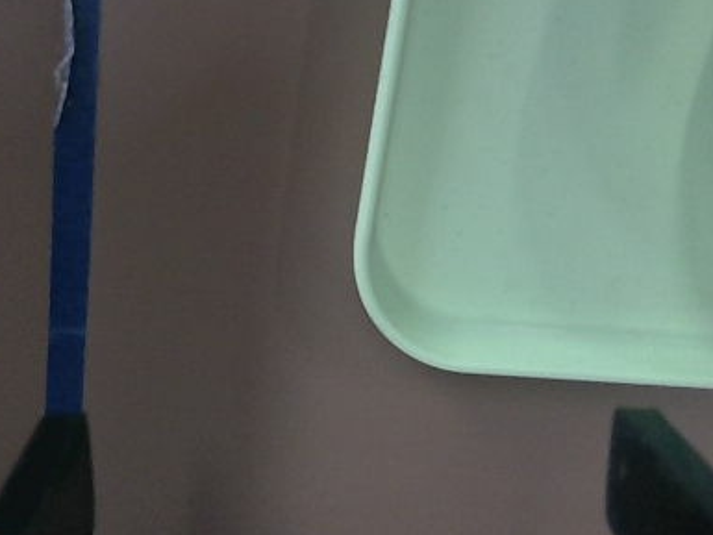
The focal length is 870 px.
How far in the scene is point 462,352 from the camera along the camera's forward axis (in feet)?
0.77

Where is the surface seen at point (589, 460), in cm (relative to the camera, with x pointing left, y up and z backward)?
(-6.9, -5.7, -26.8)

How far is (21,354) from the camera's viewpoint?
0.739ft

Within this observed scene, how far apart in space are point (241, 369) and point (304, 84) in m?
0.08

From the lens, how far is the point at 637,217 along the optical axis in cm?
23.9

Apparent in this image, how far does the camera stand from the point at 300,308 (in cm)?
23.4

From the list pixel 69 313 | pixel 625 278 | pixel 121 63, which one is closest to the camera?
pixel 121 63

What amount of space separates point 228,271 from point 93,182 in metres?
0.04

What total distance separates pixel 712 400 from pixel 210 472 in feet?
0.49

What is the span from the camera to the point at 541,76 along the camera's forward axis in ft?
0.72

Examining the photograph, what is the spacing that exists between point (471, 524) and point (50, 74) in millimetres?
178

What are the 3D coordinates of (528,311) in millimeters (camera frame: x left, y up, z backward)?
(-47, -12, -243)

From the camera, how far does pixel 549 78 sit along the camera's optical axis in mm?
221

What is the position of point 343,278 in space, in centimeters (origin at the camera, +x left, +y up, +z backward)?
(0.4, -0.3, -23.3)

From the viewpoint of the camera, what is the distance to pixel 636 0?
0.22m

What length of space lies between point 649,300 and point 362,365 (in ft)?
0.27

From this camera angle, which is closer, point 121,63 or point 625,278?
point 121,63

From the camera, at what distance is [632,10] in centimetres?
21.8

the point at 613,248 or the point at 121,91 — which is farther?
the point at 613,248

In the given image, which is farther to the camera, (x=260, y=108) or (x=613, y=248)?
(x=613, y=248)

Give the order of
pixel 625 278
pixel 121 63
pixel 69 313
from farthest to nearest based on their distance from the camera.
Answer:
pixel 625 278
pixel 69 313
pixel 121 63

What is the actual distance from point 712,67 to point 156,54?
0.460 ft

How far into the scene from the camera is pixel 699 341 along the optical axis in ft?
0.83
